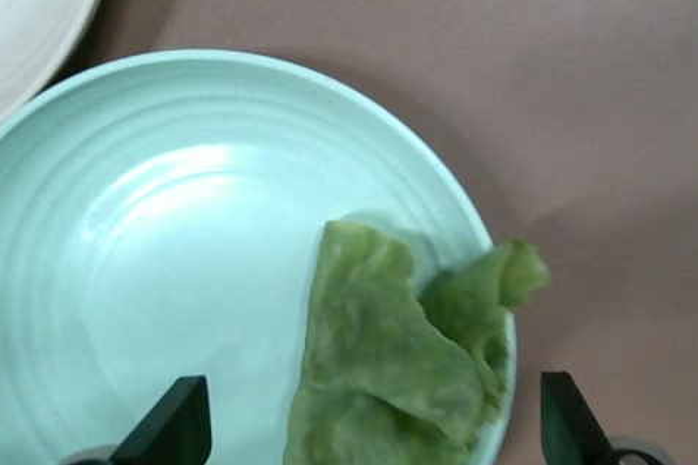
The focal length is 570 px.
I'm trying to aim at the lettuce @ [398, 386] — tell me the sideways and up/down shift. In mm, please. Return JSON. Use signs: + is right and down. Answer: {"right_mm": 6, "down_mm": 3}
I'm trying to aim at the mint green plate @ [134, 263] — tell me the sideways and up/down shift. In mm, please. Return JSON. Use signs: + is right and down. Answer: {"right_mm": -90, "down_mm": -23}
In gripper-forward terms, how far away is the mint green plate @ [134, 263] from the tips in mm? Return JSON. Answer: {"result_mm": 45}
